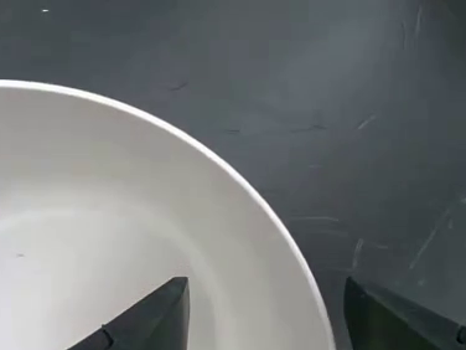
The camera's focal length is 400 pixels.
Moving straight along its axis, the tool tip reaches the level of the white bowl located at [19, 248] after 3.4cm.
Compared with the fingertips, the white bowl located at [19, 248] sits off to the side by 8.6cm to the left.
